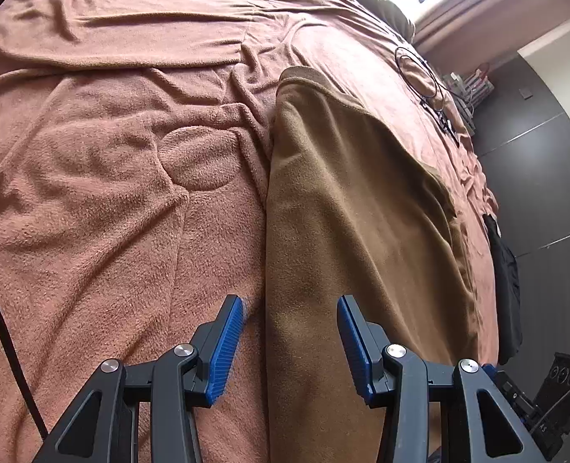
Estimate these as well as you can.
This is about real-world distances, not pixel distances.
The distance of the spot at pixel (88, 262) from the spot at pixel (310, 116) is about seventeen centimetres.
Of the two, the brown garment located at (353, 237) and the spot at pixel (88, 262), the farther is the brown garment located at (353, 237).
The estimated depth of the spot at pixel (470, 184) from the camera is forty-seven centimetres.
From where the picture was taken, the spot at pixel (163, 92) is about fifteen centimetres away.
The photo places the spot at pixel (310, 116) at a depth of seventeen centimetres.
Measured from the camera, the farther of the spot at pixel (217, 348) and the spot at pixel (327, 388) is the spot at pixel (327, 388).
